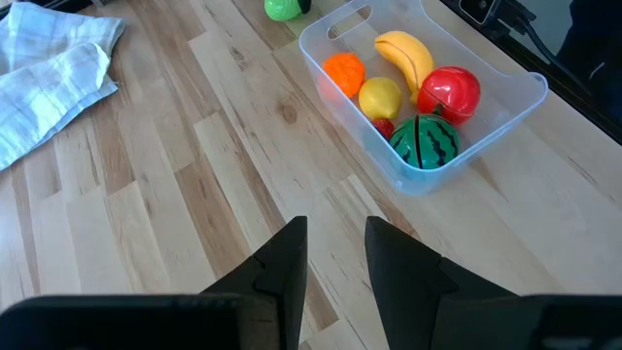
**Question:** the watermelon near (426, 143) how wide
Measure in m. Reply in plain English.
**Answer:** The breadth of the watermelon near (426, 143) is about 0.054 m.

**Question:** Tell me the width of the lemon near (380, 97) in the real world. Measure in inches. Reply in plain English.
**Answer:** A gripper closing on the lemon near (380, 97) needs an opening of about 1.8 in.

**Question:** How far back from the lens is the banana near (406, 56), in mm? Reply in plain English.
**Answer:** The banana near (406, 56) sits 330 mm from the camera.

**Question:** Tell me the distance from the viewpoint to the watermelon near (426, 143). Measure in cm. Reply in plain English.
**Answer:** The watermelon near (426, 143) has a depth from the camera of 27.7 cm.

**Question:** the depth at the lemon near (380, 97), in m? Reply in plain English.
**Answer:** In camera coordinates, the lemon near (380, 97) has a depth of 0.313 m.

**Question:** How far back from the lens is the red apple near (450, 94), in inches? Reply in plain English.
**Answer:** From the viewpoint of this photo, the red apple near (450, 94) is 11.7 in away.

